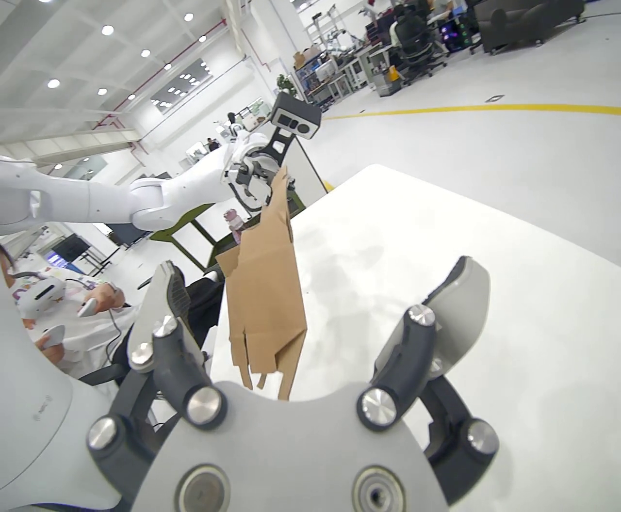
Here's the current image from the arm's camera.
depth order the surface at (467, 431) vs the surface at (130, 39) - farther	surface at (130, 39)
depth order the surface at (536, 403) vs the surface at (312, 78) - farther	surface at (312, 78)
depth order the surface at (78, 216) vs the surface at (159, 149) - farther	surface at (159, 149)
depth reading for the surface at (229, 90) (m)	4.75
